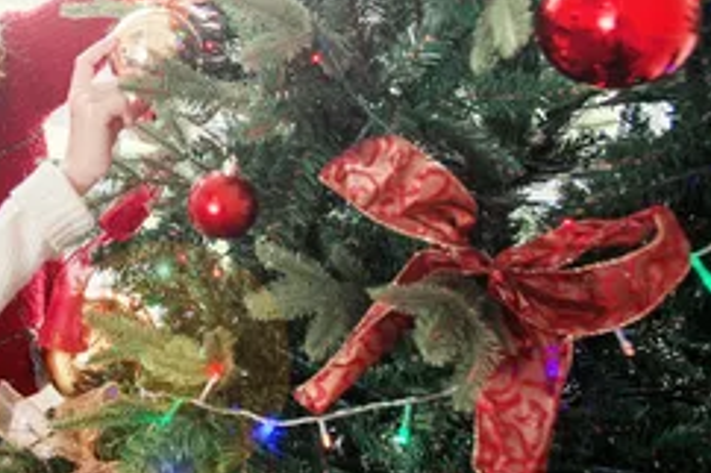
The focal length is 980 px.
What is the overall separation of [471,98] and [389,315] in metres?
0.18

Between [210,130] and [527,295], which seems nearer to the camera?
[527,295]

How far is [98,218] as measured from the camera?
93 centimetres

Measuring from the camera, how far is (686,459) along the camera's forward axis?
2.56 ft

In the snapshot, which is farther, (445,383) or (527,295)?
(445,383)

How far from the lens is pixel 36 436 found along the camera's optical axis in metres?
0.99

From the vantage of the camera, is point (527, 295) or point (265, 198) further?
point (265, 198)

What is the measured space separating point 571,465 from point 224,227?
303mm

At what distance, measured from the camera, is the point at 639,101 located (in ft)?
2.62

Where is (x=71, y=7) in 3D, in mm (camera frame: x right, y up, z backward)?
(-259, 210, -858)

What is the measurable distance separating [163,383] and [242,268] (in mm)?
116

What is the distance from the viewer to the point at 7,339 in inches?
56.8

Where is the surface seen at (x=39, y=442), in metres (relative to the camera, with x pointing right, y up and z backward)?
(-0.31, -0.20, -0.93)

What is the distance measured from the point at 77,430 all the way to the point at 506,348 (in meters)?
0.43

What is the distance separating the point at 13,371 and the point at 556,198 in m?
0.95

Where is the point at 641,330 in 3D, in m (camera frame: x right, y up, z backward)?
(0.20, -0.07, -0.79)

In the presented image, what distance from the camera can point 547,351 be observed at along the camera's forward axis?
676mm

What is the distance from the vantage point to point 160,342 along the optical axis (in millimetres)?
788

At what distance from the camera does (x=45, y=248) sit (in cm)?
97

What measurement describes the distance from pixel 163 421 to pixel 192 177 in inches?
8.5

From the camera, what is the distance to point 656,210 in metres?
0.64
